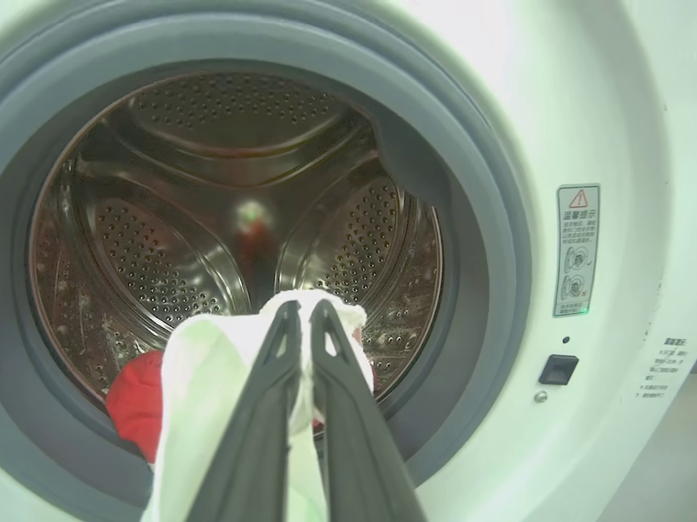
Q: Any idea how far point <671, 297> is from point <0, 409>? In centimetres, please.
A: 40.2
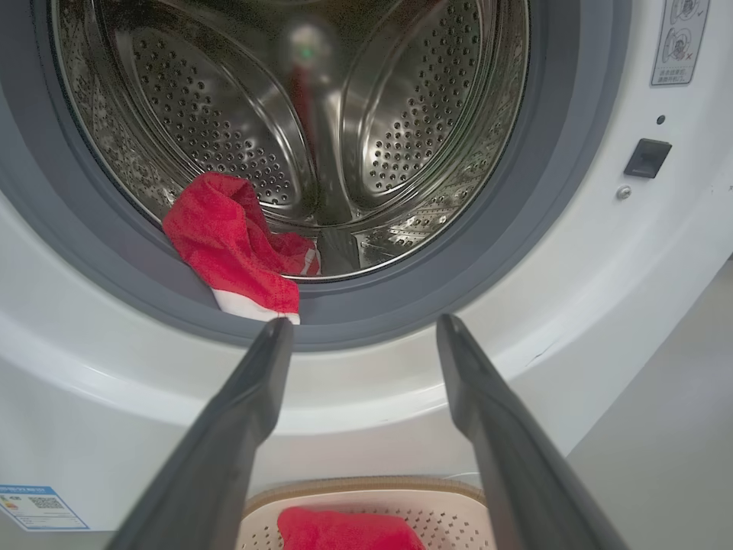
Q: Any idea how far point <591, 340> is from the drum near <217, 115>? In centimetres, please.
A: 50.1
